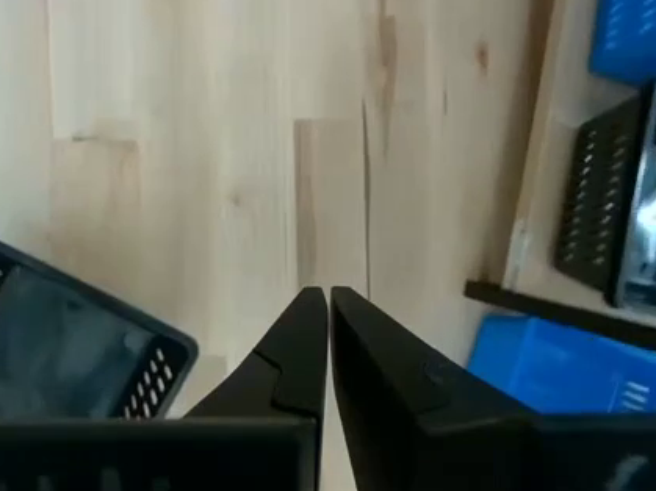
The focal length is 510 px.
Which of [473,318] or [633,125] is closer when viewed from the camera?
[633,125]

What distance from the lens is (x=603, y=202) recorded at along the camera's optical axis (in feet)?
0.899

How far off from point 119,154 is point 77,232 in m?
0.046

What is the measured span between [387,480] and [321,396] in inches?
0.61

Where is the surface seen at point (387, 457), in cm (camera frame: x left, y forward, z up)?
(-0.8, 6.9, -2.8)

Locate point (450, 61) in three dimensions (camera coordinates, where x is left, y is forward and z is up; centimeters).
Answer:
(-7.5, 32.0, 11.4)

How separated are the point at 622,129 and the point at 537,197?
0.052m

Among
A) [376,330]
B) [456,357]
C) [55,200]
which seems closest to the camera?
[376,330]

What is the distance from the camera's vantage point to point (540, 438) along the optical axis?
0.037m

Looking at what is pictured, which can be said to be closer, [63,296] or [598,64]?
[63,296]

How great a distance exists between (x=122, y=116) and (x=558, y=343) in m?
0.277

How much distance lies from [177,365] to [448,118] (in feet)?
0.707

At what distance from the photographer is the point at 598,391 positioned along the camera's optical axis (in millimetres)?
329

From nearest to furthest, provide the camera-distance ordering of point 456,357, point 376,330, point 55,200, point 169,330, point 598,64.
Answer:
point 376,330
point 169,330
point 55,200
point 598,64
point 456,357

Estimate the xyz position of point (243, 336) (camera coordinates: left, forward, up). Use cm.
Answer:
(4.8, 28.8, -5.1)

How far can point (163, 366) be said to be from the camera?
0.234 m

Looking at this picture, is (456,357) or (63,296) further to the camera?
(456,357)

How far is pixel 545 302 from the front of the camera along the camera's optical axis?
10.89 inches

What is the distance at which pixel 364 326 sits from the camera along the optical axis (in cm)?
8.5

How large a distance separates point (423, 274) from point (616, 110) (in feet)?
0.445

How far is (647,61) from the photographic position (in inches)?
10.38

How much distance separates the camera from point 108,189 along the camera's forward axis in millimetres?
260

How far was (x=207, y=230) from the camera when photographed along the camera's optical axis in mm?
278
